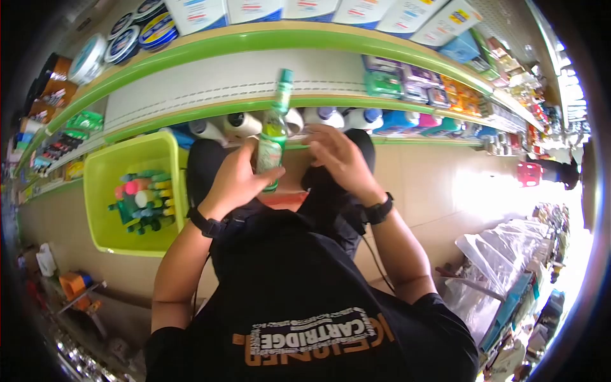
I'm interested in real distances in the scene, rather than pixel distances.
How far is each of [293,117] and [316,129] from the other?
30.7cm

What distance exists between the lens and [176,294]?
249mm

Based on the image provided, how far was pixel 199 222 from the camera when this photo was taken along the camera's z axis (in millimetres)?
299

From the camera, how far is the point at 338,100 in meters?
0.571

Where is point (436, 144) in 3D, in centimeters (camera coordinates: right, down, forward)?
(100.8, -30.8, 114.7)

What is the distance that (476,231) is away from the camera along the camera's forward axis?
161.4cm

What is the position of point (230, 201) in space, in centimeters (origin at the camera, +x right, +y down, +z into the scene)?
(-11.6, 2.4, 31.7)

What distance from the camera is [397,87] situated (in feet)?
1.589

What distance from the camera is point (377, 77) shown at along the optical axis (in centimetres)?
46.6

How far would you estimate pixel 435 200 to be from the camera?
3.977ft

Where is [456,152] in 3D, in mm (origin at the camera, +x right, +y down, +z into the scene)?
(1367, -296, 1265)

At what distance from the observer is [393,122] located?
76.9cm

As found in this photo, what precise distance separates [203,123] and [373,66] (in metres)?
0.607

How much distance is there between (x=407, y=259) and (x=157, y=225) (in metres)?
0.769

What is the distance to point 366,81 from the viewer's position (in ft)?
1.628
